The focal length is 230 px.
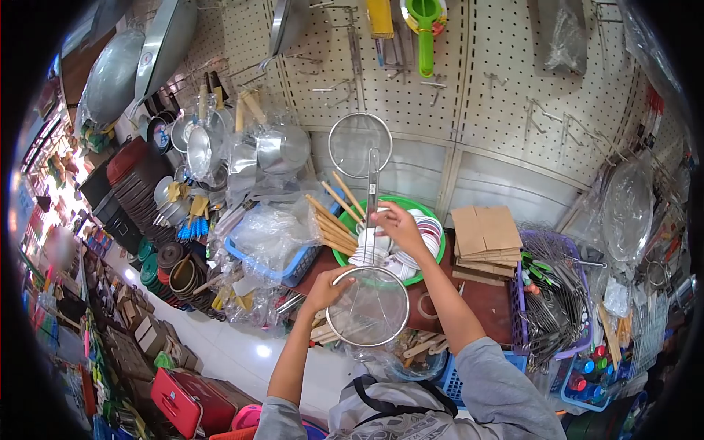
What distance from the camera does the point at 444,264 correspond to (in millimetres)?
763

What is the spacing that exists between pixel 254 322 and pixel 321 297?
0.84 meters

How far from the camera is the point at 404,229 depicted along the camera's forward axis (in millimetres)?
444

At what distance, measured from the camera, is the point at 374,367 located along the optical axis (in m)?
1.19

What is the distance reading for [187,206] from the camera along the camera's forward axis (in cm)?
87.3

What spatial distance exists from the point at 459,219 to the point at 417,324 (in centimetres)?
35.2

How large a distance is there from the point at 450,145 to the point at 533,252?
0.48 metres

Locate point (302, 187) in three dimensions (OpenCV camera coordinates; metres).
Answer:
(-0.219, -0.131, 0.827)

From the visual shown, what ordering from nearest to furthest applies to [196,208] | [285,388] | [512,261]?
1. [285,388]
2. [512,261]
3. [196,208]

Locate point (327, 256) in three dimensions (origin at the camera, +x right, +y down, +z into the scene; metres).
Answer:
(-0.121, 0.126, 0.806)

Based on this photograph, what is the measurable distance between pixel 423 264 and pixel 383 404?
1.001 ft

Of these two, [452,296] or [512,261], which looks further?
[512,261]

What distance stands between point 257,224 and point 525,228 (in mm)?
881

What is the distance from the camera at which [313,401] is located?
1.29 meters

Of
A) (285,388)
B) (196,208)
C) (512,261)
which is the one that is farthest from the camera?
(196,208)

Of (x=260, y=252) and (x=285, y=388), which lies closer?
(x=285, y=388)

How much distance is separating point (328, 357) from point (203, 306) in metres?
0.87

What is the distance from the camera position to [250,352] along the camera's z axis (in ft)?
4.35

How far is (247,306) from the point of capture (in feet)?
3.22

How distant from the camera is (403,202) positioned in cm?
76.8

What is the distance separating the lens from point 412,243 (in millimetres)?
435

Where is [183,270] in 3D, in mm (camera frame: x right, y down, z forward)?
(-1054, 289, 1013)

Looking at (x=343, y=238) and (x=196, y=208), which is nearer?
(x=343, y=238)
